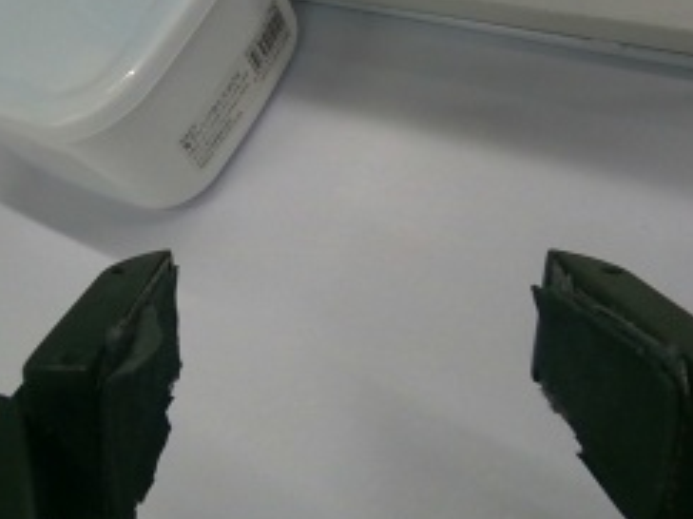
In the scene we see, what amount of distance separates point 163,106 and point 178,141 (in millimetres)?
15

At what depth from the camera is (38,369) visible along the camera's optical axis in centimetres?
6.6

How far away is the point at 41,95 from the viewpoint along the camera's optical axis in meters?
0.19

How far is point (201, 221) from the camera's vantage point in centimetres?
23.3

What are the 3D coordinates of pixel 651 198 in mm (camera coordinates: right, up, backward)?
(88, 18, -186)

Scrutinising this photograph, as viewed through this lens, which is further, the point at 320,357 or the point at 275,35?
the point at 275,35

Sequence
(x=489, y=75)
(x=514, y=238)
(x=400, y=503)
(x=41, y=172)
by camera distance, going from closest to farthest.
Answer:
(x=400, y=503) → (x=514, y=238) → (x=489, y=75) → (x=41, y=172)

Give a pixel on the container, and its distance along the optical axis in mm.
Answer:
(86,15), 206 mm

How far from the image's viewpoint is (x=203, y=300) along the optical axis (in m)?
0.22

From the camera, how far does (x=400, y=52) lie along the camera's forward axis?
23.9 centimetres

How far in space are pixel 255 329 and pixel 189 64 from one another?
91mm

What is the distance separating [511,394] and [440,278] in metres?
0.04

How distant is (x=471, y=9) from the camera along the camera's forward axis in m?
0.22

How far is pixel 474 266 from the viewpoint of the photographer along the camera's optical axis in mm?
193

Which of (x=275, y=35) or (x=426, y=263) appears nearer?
(x=426, y=263)

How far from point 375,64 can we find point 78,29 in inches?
4.26

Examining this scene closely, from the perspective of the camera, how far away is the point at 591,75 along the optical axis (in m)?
0.21

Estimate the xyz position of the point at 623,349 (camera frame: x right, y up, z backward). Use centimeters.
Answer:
(3.4, -1.1, -7.8)
